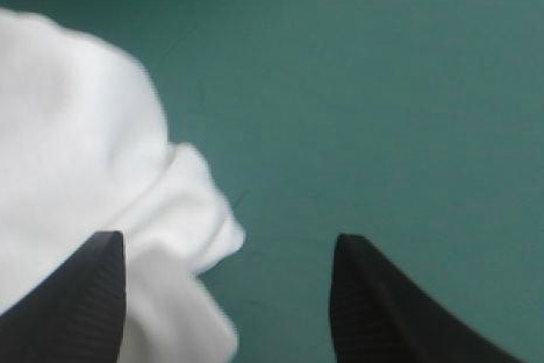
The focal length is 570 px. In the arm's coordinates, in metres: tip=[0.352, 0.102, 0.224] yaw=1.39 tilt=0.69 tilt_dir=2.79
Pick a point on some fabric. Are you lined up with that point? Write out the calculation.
Fabric: at (11, 132)
Where the gripper would land, going straight down: (181, 294)
Error right in the picture ≈ -0.077 m
Error up in the picture ≈ 0.065 m
Picture right, in the arm's axes = (cos(yaw), sin(yaw)) = (cos(1.39), sin(1.39)) = (0.180, 0.984)
Picture up, in the arm's axes = (-sin(yaw), cos(yaw)) = (-0.984, 0.180)
Move = error right × picture right + error up × picture up = -0.077 × (0.180, 0.984) + 0.065 × (-0.984, 0.180) = (-0.078, -0.064) m
New position = tip + move = (0.352, 0.102) + (-0.078, -0.064) = (0.274, 0.038) m
Distance to move = √((-0.078)² + (-0.064)²) = 0.101 m
Lined up (within 0.02 m)? 0.101 ≥ 0.02, so no
